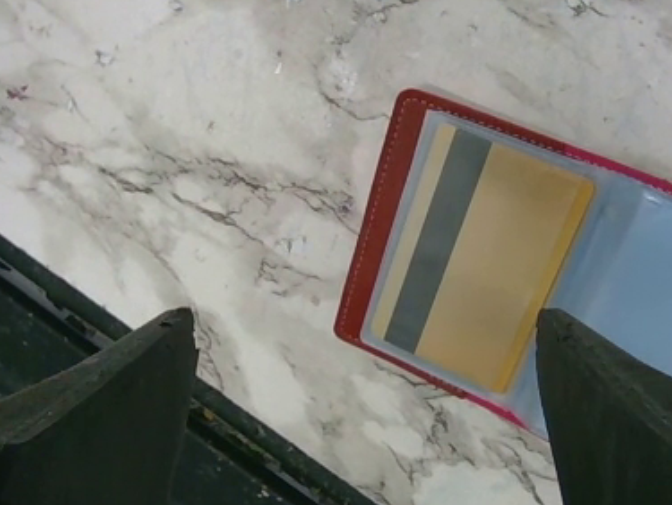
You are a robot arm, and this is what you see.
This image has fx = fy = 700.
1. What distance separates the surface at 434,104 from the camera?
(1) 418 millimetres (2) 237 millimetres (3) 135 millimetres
2
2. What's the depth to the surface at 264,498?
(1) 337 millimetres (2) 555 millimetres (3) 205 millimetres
1
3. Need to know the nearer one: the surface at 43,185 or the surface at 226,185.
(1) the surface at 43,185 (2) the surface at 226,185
2
